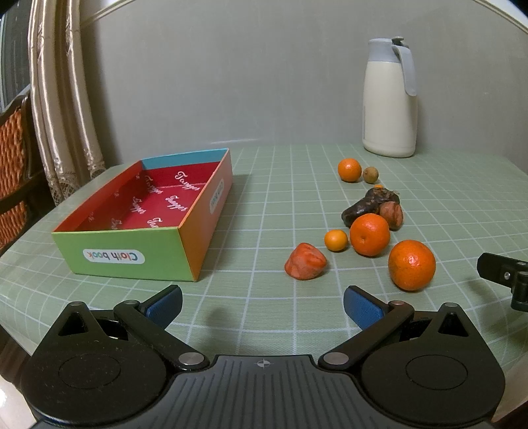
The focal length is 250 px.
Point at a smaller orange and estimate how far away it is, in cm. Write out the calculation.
Location: (336, 240)
Edges: (336, 229), (336, 251)
Size in pixels = 251 - 229 = 22 px
Actual size: about 2.1 cm
Distance from the camera = focal length * actual size / size in pixels = 250 * 2.1 / 22 = 23.9 cm
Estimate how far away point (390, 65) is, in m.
0.379
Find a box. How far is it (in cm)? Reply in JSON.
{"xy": [107, 237], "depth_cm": 18.9}
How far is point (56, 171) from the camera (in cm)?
55.0
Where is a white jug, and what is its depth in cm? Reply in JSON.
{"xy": [389, 91], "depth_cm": 40.7}
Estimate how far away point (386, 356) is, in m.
0.057
